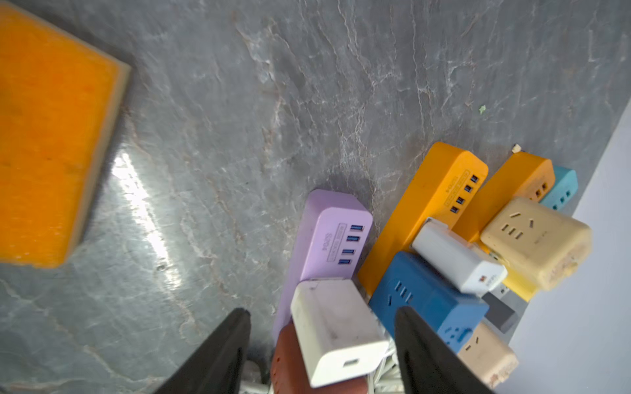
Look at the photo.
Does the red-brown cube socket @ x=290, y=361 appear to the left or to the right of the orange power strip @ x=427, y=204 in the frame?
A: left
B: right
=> A
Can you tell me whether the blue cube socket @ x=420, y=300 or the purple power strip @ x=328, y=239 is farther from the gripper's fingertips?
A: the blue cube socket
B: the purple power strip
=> A
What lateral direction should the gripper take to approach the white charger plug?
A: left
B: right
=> B
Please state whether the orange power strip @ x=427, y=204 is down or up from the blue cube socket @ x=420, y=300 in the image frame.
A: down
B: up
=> B
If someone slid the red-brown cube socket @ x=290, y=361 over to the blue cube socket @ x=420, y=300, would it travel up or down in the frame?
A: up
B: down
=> A
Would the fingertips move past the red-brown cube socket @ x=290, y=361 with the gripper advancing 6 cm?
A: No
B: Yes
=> B
